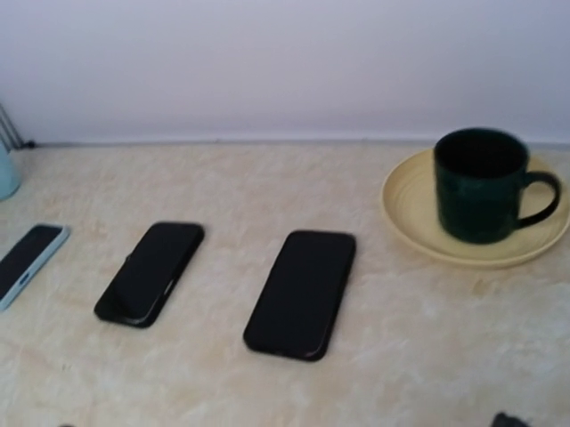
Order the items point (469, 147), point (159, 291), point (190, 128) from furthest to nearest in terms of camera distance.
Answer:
point (190, 128) → point (159, 291) → point (469, 147)

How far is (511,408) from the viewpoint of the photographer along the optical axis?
30.0 cm

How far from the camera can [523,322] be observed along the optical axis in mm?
353

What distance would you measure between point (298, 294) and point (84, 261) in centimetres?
29.4

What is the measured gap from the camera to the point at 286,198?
1.825 feet

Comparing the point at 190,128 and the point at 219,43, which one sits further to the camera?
the point at 190,128

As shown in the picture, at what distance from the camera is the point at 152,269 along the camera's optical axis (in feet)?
1.605

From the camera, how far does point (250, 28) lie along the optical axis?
58.7 centimetres

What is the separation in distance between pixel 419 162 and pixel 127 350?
379 millimetres

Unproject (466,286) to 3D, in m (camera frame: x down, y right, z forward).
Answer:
(0.066, 0.170, 0.397)

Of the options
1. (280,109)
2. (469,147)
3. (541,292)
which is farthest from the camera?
(280,109)

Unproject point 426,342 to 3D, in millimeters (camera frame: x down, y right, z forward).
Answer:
(107, 122, 363)

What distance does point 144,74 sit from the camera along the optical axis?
69.3cm

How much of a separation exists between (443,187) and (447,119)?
0.726 ft

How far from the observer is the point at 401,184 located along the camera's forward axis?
0.502 meters

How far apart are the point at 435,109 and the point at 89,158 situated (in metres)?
0.579

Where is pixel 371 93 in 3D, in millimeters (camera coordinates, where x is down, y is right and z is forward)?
(-163, 123, 598)

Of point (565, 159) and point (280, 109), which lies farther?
point (280, 109)

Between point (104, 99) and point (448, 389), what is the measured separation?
0.699 meters

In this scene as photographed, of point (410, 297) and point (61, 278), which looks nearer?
point (410, 297)

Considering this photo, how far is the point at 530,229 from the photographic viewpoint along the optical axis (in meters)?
0.412

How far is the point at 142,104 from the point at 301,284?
47.0 cm

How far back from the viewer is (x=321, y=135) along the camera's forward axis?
669 millimetres
